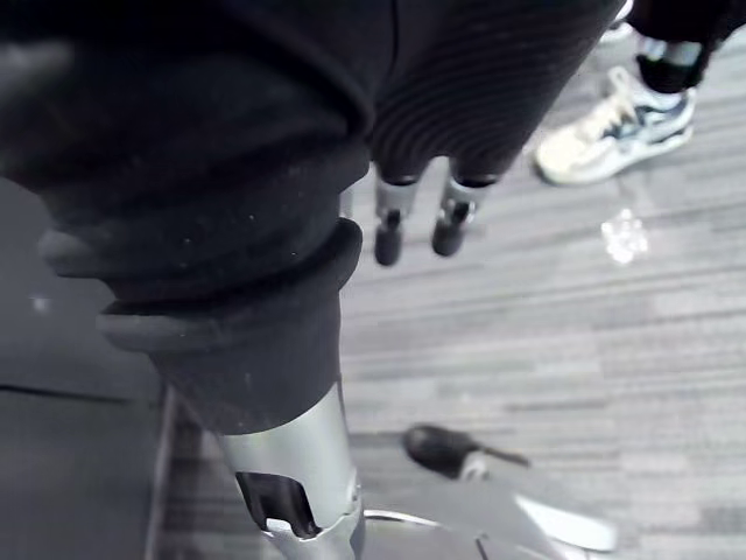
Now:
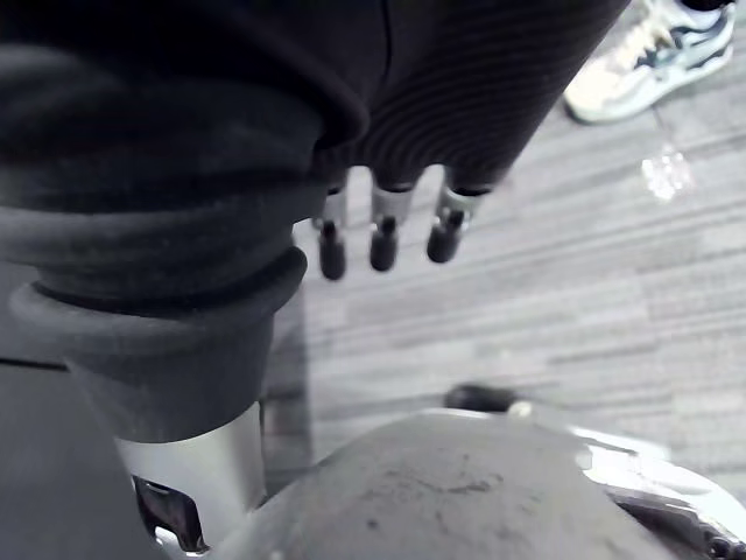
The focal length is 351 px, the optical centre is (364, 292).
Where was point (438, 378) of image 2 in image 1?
[399, 415]
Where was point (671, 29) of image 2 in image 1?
[636, 107]
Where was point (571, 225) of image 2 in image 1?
[535, 277]
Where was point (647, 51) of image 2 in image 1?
[613, 124]
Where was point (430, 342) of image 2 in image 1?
[394, 378]
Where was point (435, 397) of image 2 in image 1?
[394, 434]
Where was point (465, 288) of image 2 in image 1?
[432, 328]
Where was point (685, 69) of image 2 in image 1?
[648, 144]
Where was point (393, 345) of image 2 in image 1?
[357, 379]
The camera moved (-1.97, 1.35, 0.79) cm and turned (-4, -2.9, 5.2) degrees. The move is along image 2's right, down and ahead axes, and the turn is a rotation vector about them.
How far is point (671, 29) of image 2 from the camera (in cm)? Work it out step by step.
Same point in image 1: (636, 107)
Lens distortion: too large to triangulate
Depth by eye ~ 45.0 cm
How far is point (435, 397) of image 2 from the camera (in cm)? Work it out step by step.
Same point in image 1: (394, 434)
Lens distortion: small
Without the rotation = (394, 434) rotated by (4, 2.9, -5.2) degrees = (422, 403)
Parallax in x = 422 - 435 = -13 px
Pixels from centre = 422 - 364 = 58 px
Depth = (focal length * move right - pixels from centre * move ahead) / parallax = (351 * (-1.97) - 58 * 0.79) / (-13) = (-691.47 - 45.82) / (-13) = -737.29 / (-13) = 56.7 cm
